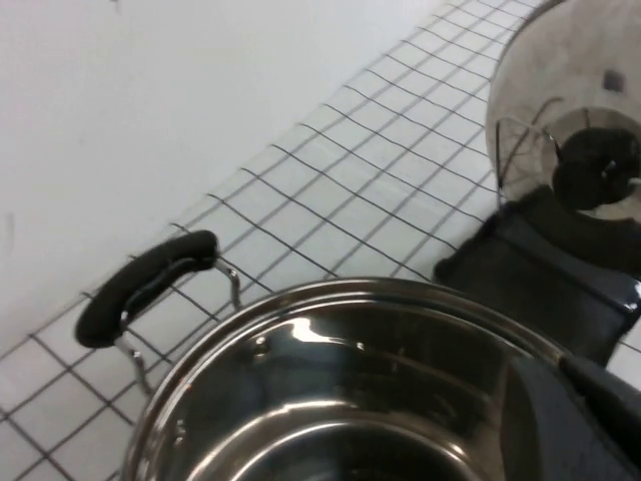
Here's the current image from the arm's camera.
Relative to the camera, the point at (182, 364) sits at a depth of 30.0 centimeters.
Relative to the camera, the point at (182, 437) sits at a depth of 30.9 centimeters.
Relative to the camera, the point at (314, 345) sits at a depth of 34.8 centimeters.
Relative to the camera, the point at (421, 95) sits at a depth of 74.6 centimeters.
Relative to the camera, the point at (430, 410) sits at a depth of 35.2 centimeters.
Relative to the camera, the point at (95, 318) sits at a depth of 27.9 centimeters.
